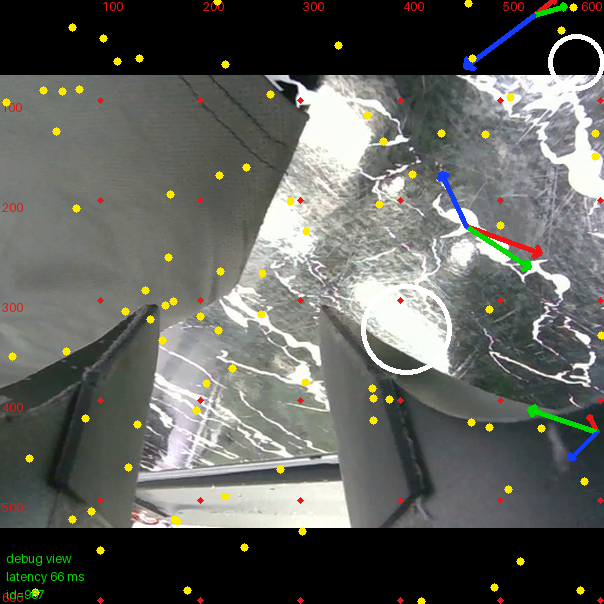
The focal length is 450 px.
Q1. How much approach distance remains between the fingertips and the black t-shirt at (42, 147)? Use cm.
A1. 6.1 centimetres

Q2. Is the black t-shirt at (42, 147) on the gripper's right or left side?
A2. Left

